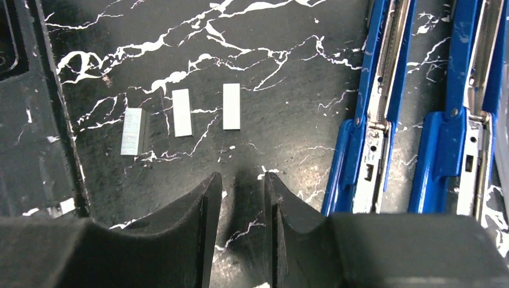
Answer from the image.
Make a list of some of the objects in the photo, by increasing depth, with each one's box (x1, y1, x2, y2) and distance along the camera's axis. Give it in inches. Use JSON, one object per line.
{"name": "blue stapler", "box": [322, 0, 416, 215], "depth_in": 6.2}
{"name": "blue stapler", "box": [409, 0, 509, 221], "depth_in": 6.2}
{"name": "silver staple strip", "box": [121, 108, 147, 155], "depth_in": 7.4}
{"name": "silver staple strip", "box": [223, 83, 241, 130], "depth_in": 7.4}
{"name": "silver staple strip", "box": [172, 89, 193, 137], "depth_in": 7.5}

